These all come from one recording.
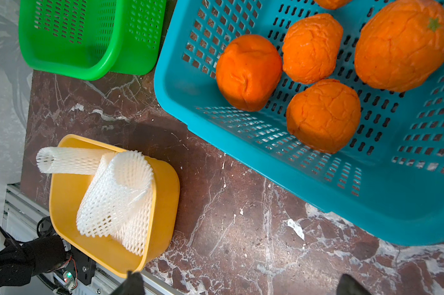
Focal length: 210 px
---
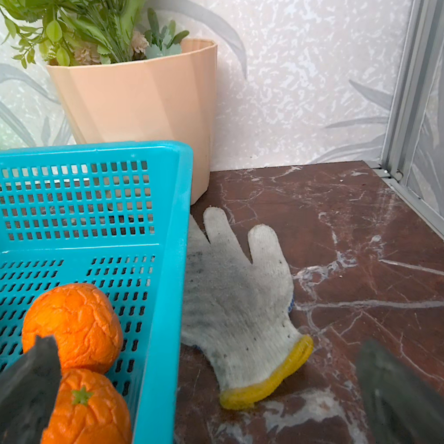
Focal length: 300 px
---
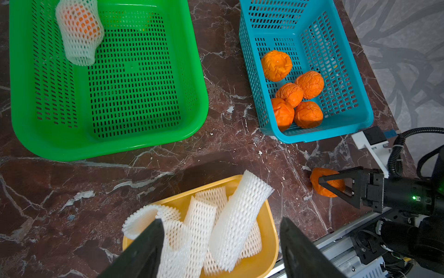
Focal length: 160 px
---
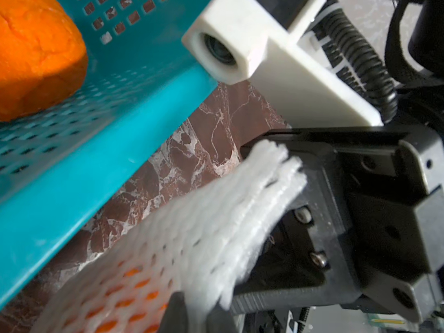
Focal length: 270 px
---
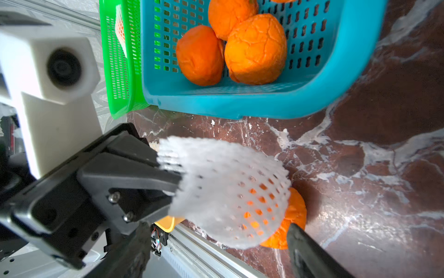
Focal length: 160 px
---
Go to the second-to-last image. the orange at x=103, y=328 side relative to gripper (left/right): left
